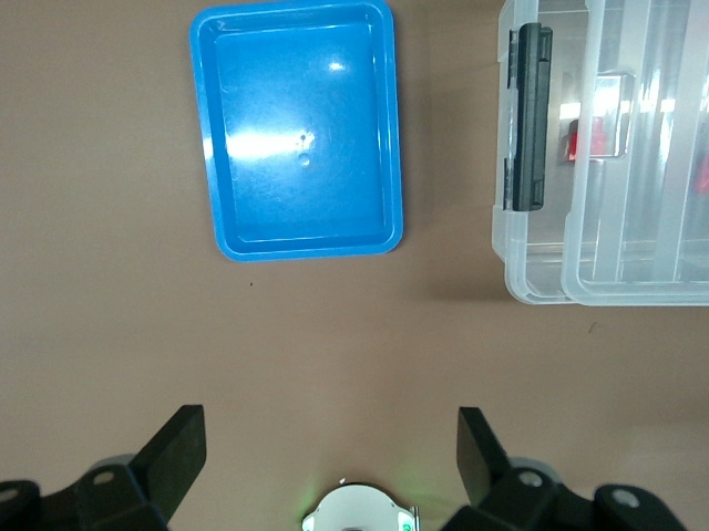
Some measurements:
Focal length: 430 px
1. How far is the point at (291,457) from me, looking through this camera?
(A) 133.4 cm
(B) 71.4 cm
B
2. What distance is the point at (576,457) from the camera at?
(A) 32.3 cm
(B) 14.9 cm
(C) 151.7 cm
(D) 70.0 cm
D
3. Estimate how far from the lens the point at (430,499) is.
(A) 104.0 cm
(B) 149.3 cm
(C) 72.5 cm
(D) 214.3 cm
C
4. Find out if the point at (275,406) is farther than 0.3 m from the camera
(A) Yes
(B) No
A
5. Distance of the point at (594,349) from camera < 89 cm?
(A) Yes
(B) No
A
